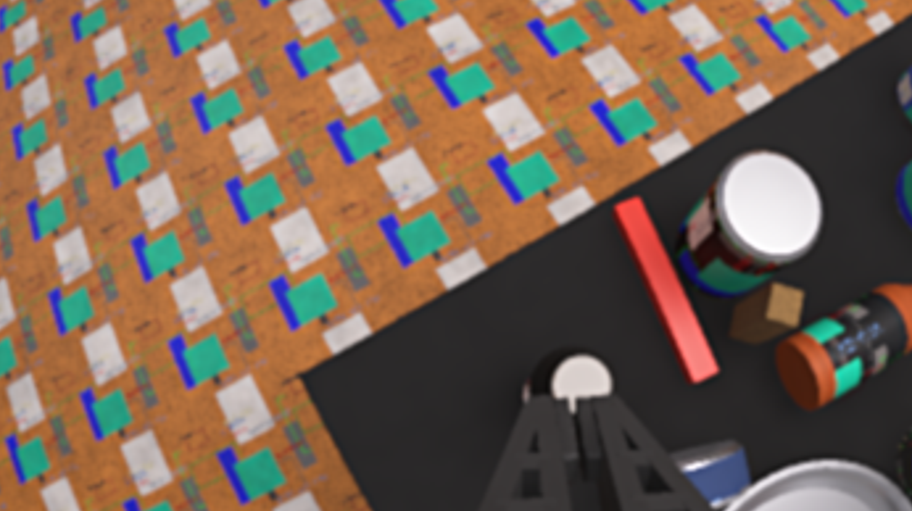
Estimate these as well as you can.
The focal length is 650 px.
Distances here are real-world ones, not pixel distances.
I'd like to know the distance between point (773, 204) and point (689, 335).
11.9 centimetres.

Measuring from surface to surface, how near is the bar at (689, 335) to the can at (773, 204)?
1.0 centimetres.

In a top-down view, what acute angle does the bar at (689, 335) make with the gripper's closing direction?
69 deg.

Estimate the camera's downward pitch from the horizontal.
73 deg.

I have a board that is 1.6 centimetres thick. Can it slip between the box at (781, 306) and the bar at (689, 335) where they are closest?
Yes.

